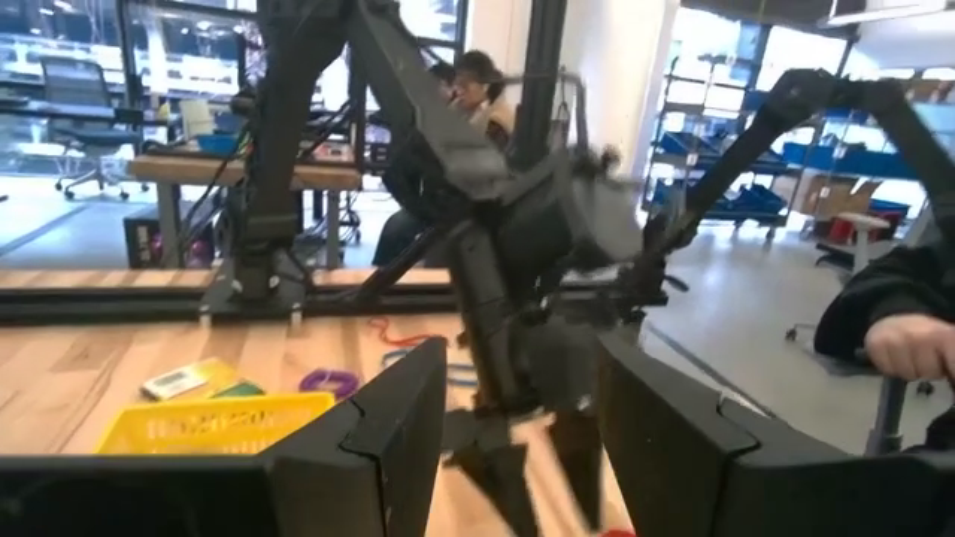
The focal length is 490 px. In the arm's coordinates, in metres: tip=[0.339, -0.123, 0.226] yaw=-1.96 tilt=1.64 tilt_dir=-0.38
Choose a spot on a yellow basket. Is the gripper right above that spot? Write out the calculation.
Yellow basket: at (230, 425)
Where the gripper would land: below the picture
Gap right in the picture ≈ -0.190 m
Gap up in the picture ≈ 0.226 m
Picture right, in the arm's axes = (cos(yaw), sin(yaw)) = (cos(-1.96), sin(-1.96)) = (-0.379, -0.925)
Picture up, in the arm's axes = (-sin(yaw), cos(yaw)) = (0.925, -0.379)
Move = gap right * picture right + gap up * picture up = -0.190 * (-0.379, -0.925) + 0.226 * (0.925, -0.379) = (0.281, 0.090) m
Goal = tip + move = (0.339, -0.123) + (0.281, 0.090) = (0.620, -0.033) m
Distance to move = sqrt(0.281^2 + 0.090^2) = 0.295 m
Lined up (within 0.02 m)? 0.295 >= 0.02, so no
